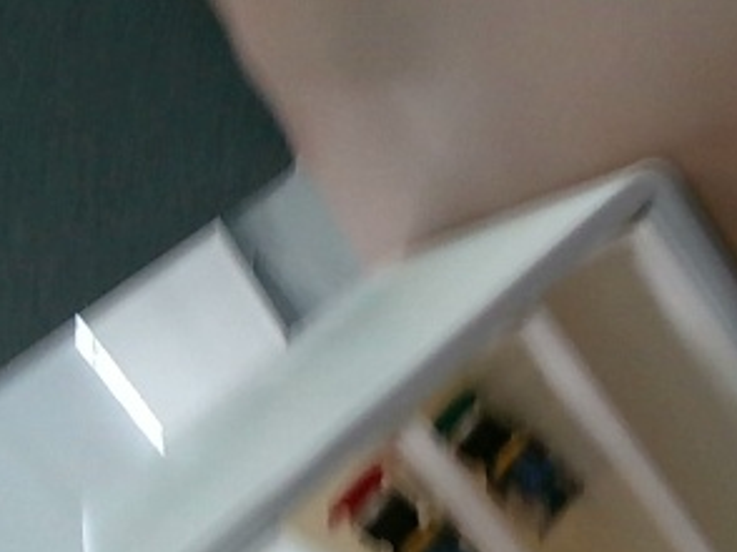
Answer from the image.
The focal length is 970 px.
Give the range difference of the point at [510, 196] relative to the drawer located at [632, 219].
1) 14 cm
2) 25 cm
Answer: 1
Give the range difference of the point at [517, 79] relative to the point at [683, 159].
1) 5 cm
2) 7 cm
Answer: 2
